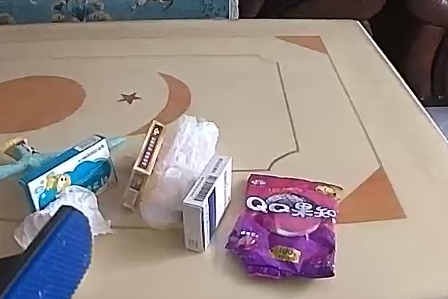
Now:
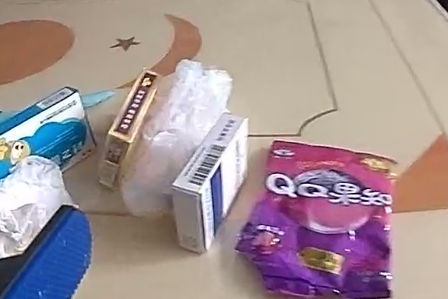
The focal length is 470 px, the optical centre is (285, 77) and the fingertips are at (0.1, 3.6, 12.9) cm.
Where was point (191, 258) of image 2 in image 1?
[193, 256]
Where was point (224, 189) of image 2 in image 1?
[217, 206]
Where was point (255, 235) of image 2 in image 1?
[239, 238]
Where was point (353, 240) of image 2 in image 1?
[307, 241]
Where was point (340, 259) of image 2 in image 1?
[299, 253]
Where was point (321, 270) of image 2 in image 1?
[285, 260]
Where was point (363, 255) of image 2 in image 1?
[315, 251]
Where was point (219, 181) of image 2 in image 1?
[214, 201]
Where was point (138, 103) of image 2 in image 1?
[152, 147]
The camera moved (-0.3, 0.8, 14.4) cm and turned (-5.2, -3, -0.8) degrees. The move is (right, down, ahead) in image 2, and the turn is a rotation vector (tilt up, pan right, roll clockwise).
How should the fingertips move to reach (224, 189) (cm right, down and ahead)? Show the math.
Same point in image 1: (217, 206)
Lens distortion: too large to triangulate
Estimated depth ≈ 32.1 cm
Right of the camera ≈ -4.3 cm
Down from the camera ≈ 7.8 cm
From the fingertips = (right, down, depth) − fingertips = (-4.3, 7.8, 32.1) − (0.1, 3.6, 12.9) = (-4.4, 4.2, 19.2) cm
If I closed now, would that point be between the fingertips? no
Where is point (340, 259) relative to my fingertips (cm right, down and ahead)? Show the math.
Same point in image 1: (299, 253)
Lens distortion: noticeable, but triangulation still works here
With the camera's turn undone = (299, 253) rotated by (5.2, 3, 0.8) degrees = (321, 207)
Disparity in y = 207 − 259 = -52 px
Pixels from centre = 207 − 77 = 130 px
Depth = (focal length × move down − pixels from centre × move ahead) ÷ disparity = (470 × 0.8 − 130 × 14.4) ÷ (-52) = (376 − 1872) ÷ (-52) = -1496 ÷ (-52) = 28.8 cm
Right of the camera ≈ 3.6 cm
Down from the camera ≈ 11.8 cm
From the fingertips = (right, down, depth) − fingertips = (3.6, 11.8, 28.8) − (0.1, 3.6, 12.9) = (3.5, 8.2, 15.9) cm
If I closed now, would that point be between the fingertips? no
